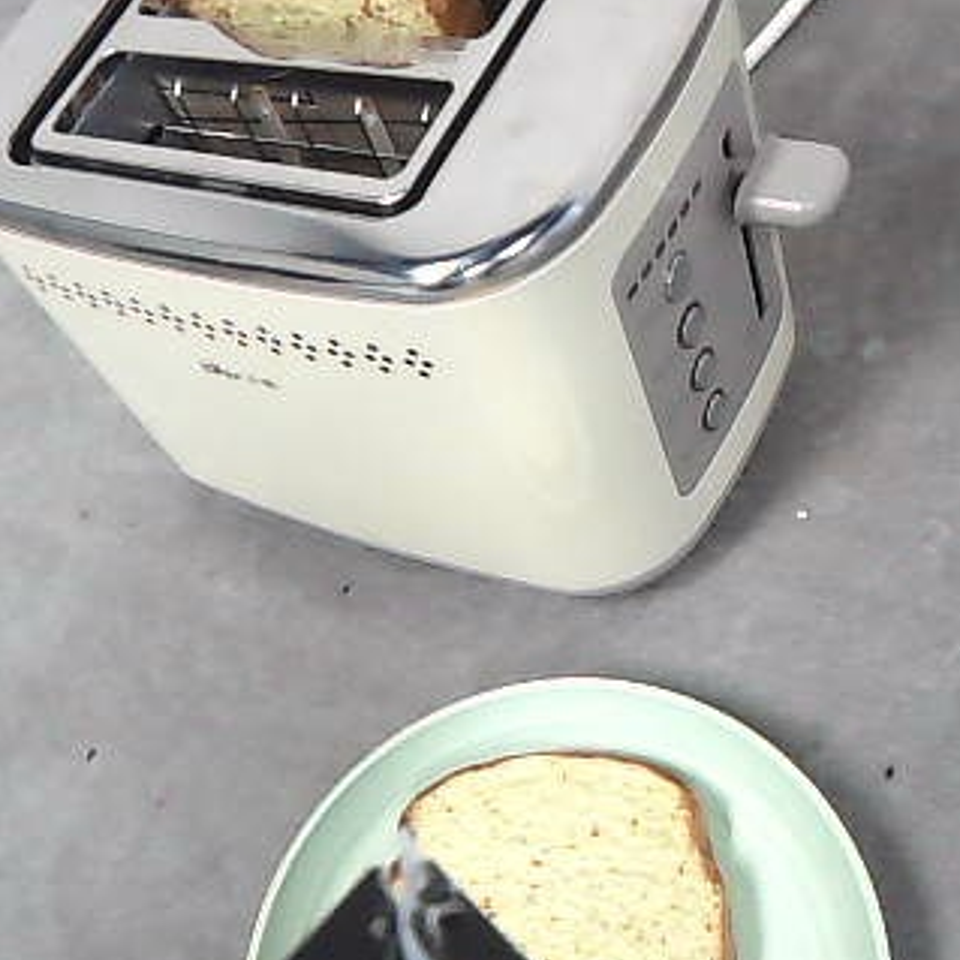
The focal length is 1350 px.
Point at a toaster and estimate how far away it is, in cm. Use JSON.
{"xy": [446, 305], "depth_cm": 35.8}
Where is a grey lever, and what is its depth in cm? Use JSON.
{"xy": [792, 185], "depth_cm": 39.4}
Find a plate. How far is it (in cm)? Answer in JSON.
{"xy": [814, 952], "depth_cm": 40.6}
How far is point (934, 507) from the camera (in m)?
0.469
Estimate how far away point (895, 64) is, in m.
0.575
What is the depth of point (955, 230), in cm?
52.2
